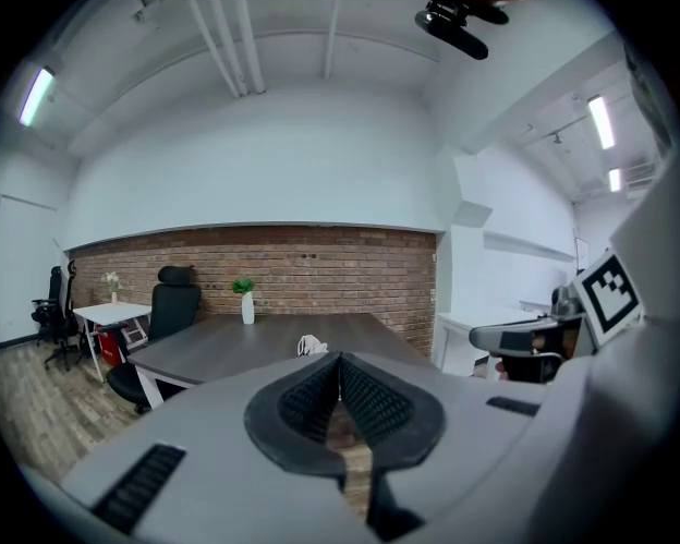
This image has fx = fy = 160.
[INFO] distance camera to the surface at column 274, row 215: 104.5 cm
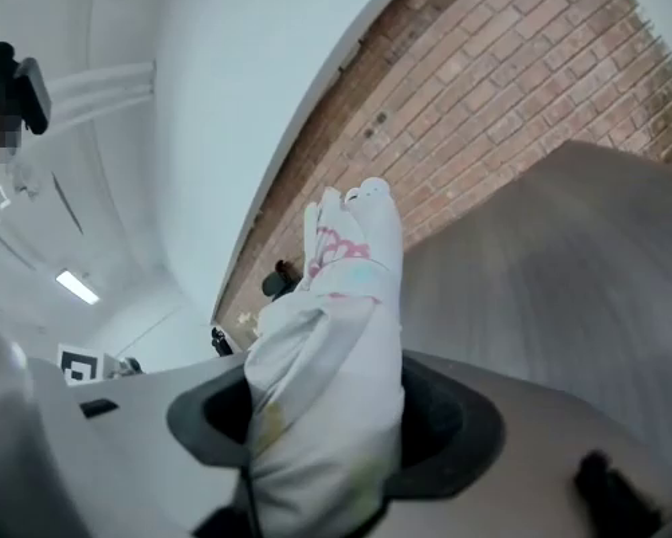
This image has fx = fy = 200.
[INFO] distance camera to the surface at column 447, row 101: 46.4 cm
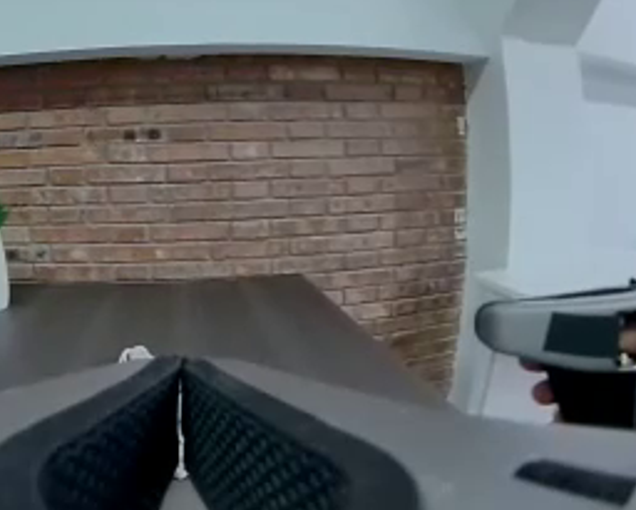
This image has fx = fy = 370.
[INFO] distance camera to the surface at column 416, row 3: 104.2 cm
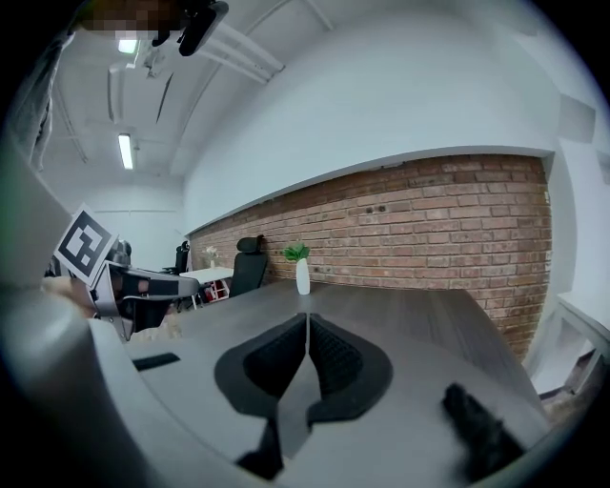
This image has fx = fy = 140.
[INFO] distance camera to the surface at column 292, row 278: 115.2 cm
